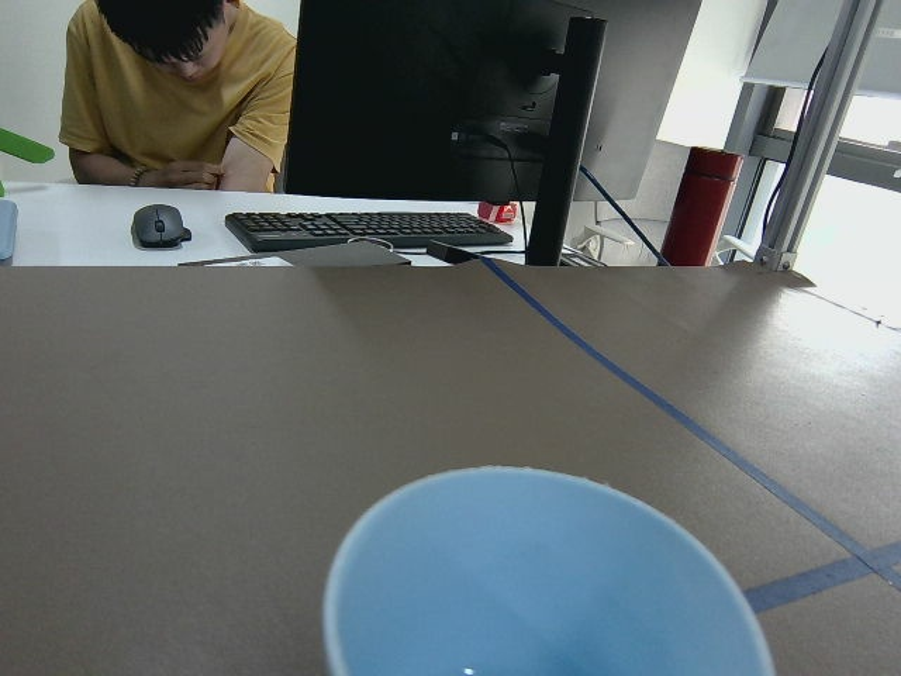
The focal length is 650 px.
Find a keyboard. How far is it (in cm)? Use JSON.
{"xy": [368, 230], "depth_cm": 96.4}
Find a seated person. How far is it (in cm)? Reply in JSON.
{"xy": [175, 99], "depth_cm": 119.6}
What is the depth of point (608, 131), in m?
0.819
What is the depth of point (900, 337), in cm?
62.5
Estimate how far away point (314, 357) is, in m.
0.408
